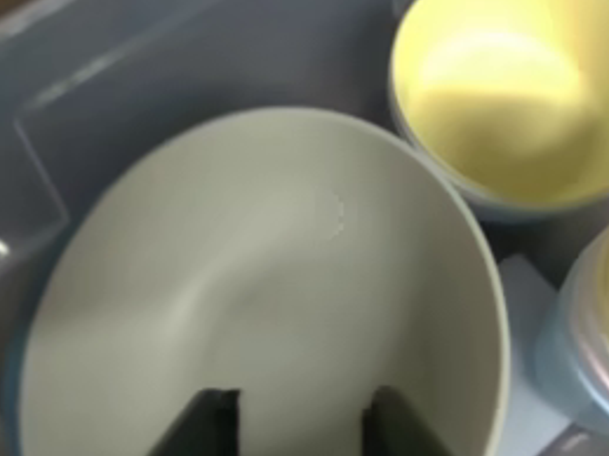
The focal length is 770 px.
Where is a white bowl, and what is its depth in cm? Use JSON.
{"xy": [273, 273], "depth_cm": 30.4}
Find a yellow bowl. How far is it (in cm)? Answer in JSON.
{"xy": [530, 71], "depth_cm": 36.4}
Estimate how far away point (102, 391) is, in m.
0.274
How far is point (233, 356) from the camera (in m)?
0.297
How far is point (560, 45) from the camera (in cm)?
35.5
